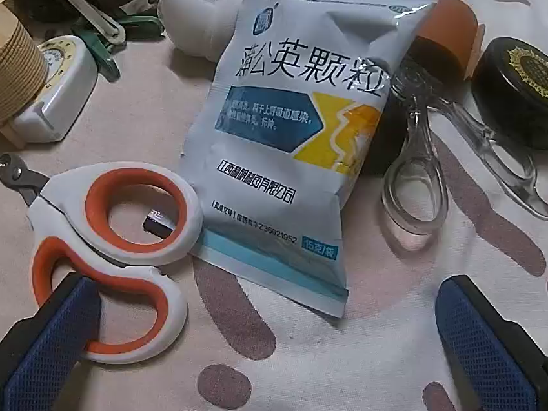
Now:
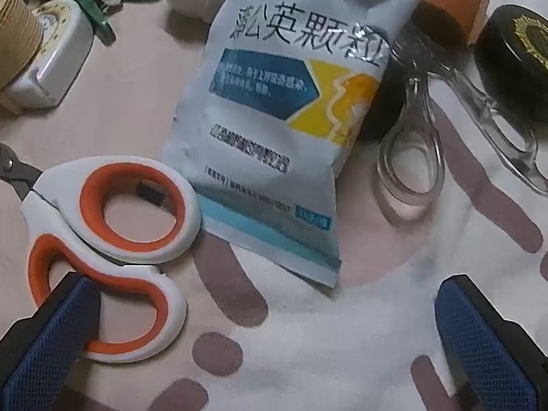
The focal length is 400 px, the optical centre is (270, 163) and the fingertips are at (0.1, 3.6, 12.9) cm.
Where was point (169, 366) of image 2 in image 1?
[173, 396]
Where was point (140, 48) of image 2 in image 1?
[145, 85]
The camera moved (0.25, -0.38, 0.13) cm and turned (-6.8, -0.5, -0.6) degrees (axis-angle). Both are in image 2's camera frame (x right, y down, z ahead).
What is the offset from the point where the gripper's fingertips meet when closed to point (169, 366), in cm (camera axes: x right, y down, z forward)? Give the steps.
Same point in image 1: (173, 396)
Lens distortion: too large to triangulate
Depth: about 9.1 cm
Right of the camera: about -2.6 cm
Down from the camera: about 5.2 cm
Offset = (right, down, depth) - fingertips = (-2.6, 5.2, 9.1) - (0.1, 3.6, 12.9) = (-2.7, 1.6, -3.8) cm
If I closed now, would that point be between the fingertips? maybe
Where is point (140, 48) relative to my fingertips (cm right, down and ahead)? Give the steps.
Same point in image 1: (145, 85)
Lens distortion: too large to triangulate
Depth: about 13.5 cm
Right of the camera: about -4.7 cm
Down from the camera: about -4.2 cm
Offset = (right, down, depth) - fingertips = (-4.7, -4.2, 13.5) - (0.1, 3.6, 12.9) = (-4.8, -7.8, 0.6) cm
If I closed now, would that point be between the fingertips? no
